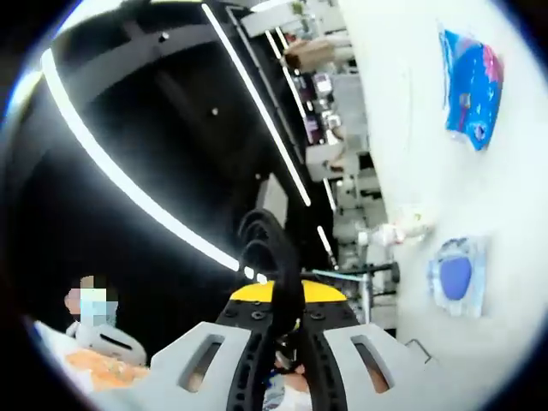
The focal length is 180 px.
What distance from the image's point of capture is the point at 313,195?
5.255m

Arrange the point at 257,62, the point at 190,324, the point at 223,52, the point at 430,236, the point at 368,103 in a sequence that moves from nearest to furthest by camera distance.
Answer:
the point at 430,236, the point at 368,103, the point at 190,324, the point at 223,52, the point at 257,62

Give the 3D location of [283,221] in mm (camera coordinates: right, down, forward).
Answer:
(8, 470, 4039)

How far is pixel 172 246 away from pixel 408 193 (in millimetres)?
2384

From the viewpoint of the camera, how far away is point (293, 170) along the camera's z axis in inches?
190.49

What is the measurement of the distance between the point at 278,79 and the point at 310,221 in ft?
15.446

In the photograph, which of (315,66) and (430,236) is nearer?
(430,236)

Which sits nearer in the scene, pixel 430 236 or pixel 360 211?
pixel 430 236

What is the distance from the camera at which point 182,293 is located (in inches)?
76.01

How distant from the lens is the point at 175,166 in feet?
6.701

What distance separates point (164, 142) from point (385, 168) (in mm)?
2382

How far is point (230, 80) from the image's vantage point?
3.008 m

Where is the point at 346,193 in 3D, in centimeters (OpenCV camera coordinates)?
(174.8, -20.1, 484.5)

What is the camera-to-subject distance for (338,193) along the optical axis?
16.258ft

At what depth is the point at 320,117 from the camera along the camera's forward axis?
3.476 m

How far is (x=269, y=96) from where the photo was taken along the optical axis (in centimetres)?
471.9

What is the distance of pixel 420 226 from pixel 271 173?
3.722m

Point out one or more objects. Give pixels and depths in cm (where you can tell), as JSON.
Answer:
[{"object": "blue-and-pink packet", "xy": [471, 81]}, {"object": "small white bottle", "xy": [396, 231], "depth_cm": 36.9}, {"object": "clear bag", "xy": [454, 276]}, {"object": "white table", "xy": [514, 214]}]
